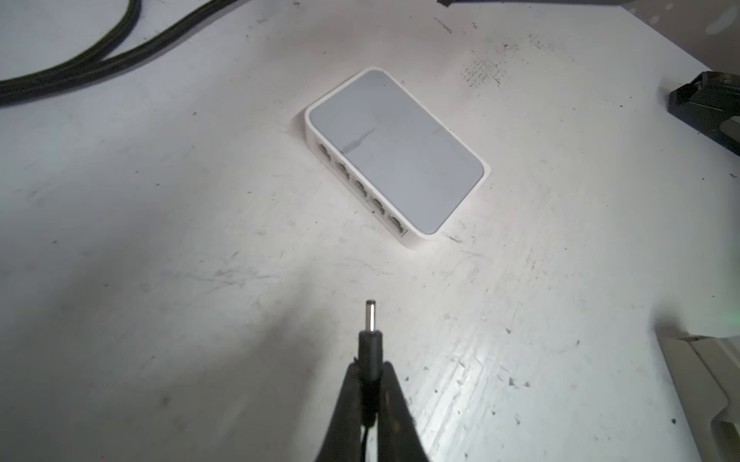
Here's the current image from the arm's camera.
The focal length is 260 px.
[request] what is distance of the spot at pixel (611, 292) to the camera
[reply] 17.6 cm
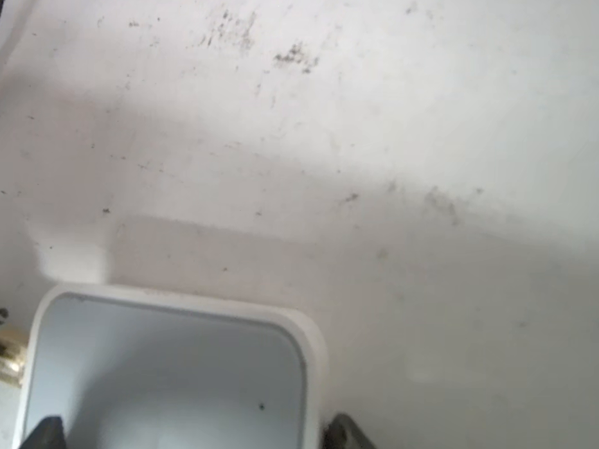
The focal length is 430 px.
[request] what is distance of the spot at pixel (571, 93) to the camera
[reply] 10.6 cm
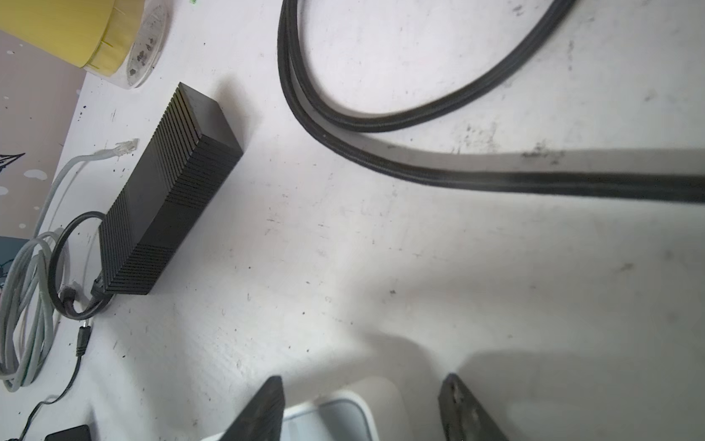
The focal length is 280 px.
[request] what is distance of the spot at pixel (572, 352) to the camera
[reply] 7.8 cm
